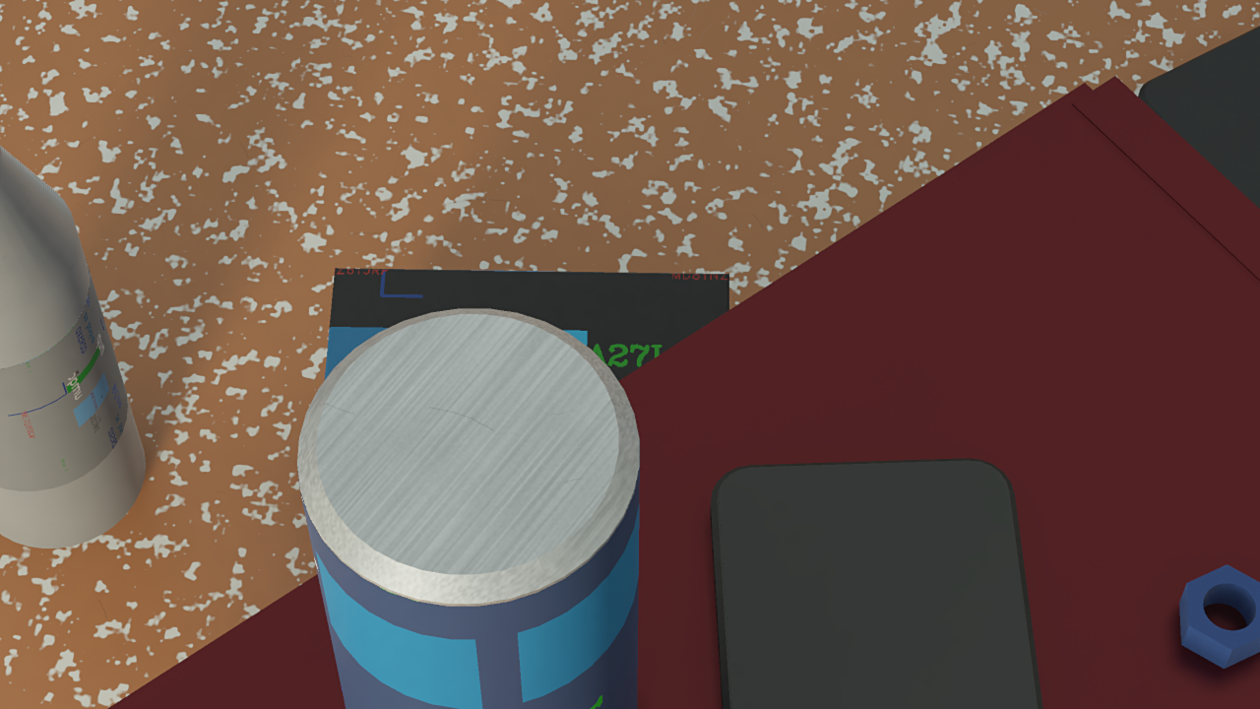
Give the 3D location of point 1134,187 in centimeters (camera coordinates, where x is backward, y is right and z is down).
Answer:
(-68.7, 13.2, -4.4)

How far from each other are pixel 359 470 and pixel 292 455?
0.43m

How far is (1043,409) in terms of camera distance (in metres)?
0.65

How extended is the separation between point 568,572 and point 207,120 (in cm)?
54.6

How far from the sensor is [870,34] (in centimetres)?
102.6

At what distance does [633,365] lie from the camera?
853mm

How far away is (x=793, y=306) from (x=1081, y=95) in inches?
4.10

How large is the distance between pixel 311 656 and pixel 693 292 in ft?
0.94

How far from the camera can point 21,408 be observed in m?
0.83

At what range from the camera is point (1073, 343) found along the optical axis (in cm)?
66.2

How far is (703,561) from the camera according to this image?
0.63m

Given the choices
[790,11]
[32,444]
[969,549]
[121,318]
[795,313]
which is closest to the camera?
[969,549]

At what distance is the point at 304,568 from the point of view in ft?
2.95

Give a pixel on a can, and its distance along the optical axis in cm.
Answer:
[475, 517], 49.5 cm

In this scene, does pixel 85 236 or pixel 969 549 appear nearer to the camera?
pixel 969 549

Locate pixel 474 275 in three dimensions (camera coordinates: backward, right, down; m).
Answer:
(-0.872, -0.051, -0.026)

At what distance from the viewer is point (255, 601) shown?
0.89 meters

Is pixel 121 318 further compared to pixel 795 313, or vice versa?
pixel 121 318
